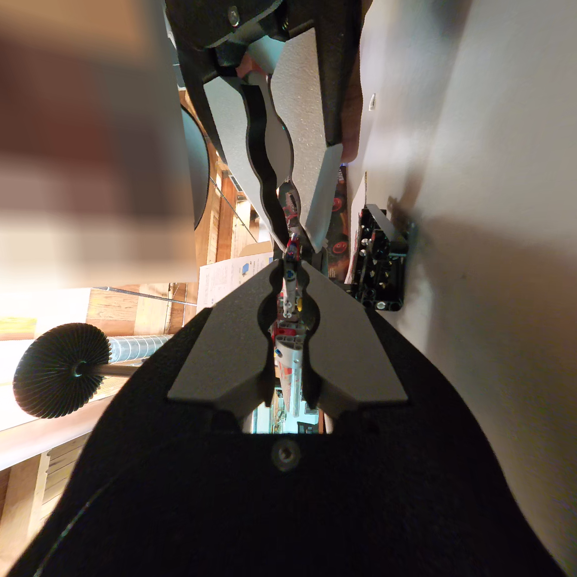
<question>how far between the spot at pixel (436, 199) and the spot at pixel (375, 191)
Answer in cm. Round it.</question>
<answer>Close to 14 centimeters.</answer>
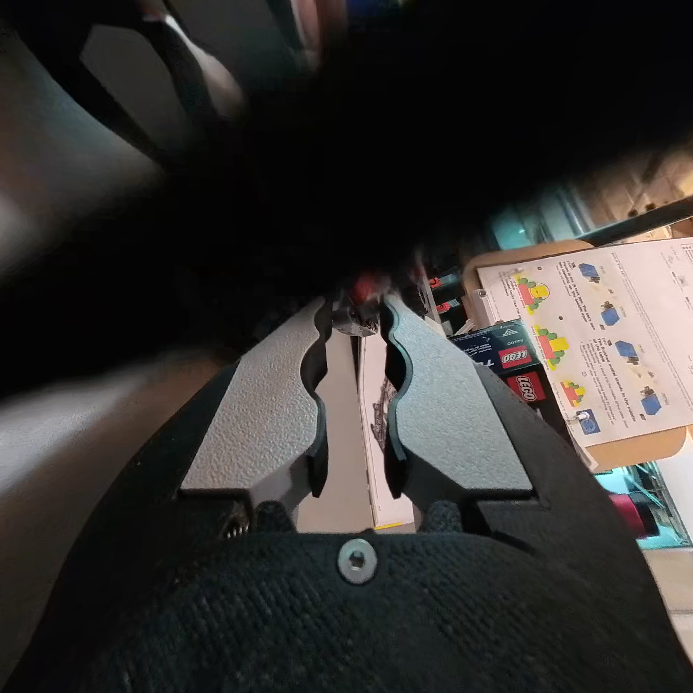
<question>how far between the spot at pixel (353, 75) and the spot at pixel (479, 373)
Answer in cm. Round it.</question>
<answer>Close to 9 centimeters.</answer>
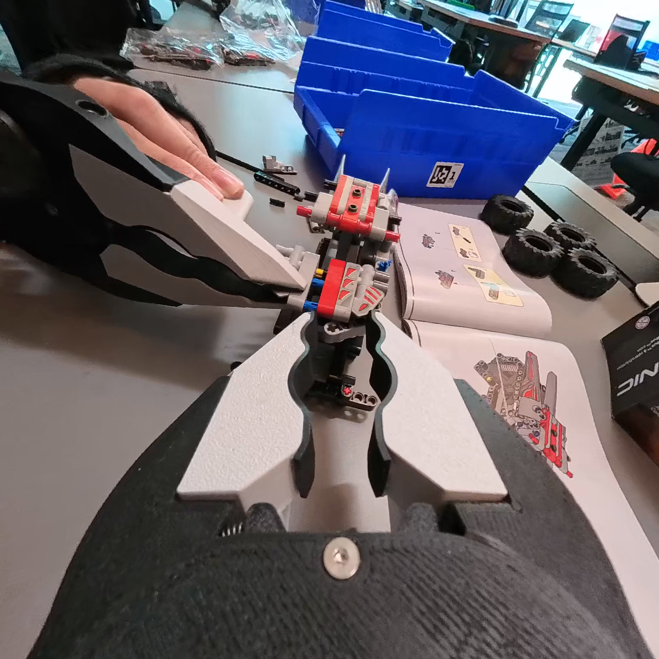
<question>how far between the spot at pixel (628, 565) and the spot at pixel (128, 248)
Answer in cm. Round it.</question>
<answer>Close to 30 centimeters.</answer>
